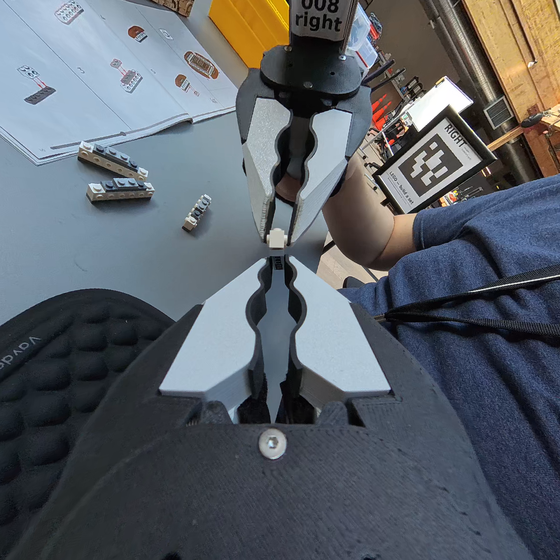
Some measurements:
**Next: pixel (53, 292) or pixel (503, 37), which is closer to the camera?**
pixel (53, 292)

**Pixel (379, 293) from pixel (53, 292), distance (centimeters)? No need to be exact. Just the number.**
32

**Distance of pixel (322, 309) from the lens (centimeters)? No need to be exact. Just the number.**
9

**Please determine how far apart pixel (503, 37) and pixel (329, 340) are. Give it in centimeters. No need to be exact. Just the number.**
798

